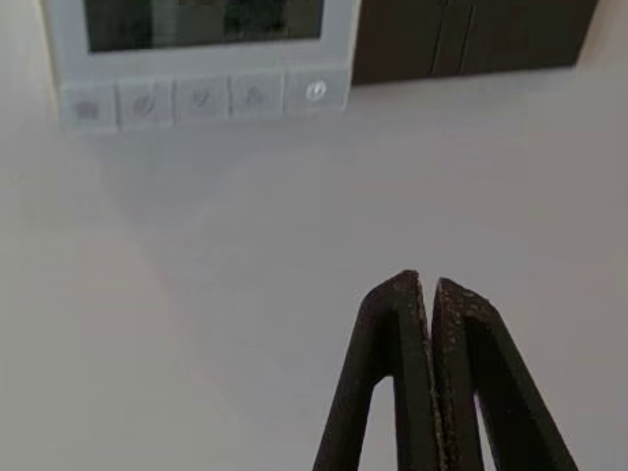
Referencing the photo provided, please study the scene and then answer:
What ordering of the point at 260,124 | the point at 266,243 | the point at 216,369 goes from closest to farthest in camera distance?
the point at 260,124, the point at 266,243, the point at 216,369

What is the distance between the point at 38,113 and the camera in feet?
0.888

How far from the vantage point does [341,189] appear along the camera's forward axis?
32.4 centimetres

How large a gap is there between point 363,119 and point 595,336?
0.202 meters

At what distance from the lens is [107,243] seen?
310mm

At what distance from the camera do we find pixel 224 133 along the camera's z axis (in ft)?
0.961

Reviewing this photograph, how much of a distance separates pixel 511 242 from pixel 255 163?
0.125 metres

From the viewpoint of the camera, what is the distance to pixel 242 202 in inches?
12.38

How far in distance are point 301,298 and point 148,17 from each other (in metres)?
0.146

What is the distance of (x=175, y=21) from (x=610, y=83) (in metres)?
0.166

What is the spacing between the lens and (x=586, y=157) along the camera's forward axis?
0.349 m

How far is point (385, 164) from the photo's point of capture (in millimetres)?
321

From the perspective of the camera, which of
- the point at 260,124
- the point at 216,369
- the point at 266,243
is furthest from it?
the point at 216,369

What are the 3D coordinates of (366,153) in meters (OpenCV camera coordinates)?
(0.019, -0.028, 0.316)

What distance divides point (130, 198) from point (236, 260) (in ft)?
0.163

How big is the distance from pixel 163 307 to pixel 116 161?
0.070m

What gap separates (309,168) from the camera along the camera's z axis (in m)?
0.312

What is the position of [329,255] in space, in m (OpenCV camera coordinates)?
(0.007, 0.008, 0.345)

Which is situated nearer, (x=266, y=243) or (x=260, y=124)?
(x=260, y=124)

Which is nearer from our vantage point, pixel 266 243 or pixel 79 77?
pixel 79 77

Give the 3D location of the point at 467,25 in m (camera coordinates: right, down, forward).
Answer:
(0.048, -0.064, 0.279)

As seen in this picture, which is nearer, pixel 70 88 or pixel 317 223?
pixel 70 88

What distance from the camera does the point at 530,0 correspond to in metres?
0.280
